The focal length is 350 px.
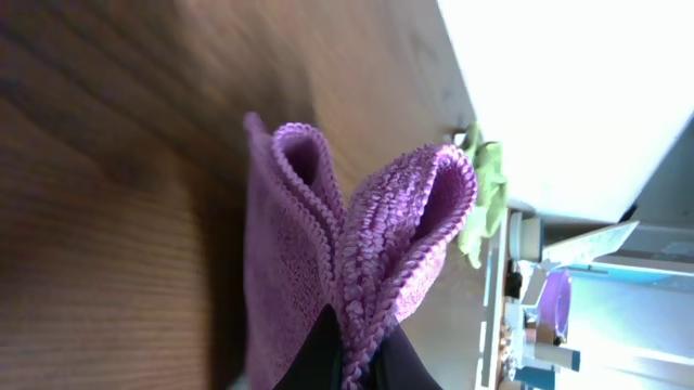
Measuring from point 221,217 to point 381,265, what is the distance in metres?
0.106

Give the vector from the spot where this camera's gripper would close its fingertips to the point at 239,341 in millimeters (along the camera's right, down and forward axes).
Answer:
(-55, 41, 83)

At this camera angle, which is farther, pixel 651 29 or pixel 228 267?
pixel 651 29

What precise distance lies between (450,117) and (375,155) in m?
0.264

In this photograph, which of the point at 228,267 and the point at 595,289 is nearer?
the point at 228,267

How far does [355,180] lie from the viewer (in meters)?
0.276

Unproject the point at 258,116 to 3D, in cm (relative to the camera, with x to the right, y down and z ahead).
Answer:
(-4.7, -4.1, 18.3)

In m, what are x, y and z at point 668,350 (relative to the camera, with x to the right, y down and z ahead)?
(1.737, 0.844, 1.902)

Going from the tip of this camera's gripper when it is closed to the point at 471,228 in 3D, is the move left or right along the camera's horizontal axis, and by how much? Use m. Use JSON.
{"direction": "right", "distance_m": 0.202}

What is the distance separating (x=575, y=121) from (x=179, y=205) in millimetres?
798

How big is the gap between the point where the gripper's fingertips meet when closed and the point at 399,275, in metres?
0.025

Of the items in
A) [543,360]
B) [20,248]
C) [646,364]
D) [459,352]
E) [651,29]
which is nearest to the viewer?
[20,248]

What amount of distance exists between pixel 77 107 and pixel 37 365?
81mm

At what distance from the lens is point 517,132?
30.78 inches

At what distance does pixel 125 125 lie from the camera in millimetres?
126

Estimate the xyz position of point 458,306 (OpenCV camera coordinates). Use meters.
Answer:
(0.195, 0.198, 0.631)

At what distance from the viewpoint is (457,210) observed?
0.303 feet

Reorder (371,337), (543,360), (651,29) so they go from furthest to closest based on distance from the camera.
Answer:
(543,360) → (651,29) → (371,337)

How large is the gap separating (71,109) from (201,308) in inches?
3.69

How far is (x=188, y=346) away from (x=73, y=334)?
0.047m

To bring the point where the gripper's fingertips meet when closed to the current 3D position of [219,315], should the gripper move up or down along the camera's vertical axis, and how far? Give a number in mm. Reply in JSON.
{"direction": "down", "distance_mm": 23}

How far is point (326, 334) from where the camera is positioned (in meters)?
0.075

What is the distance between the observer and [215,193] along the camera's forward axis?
161 millimetres

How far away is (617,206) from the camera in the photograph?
1142 mm

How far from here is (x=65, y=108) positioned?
0.110 meters

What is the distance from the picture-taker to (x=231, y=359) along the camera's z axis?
0.572ft
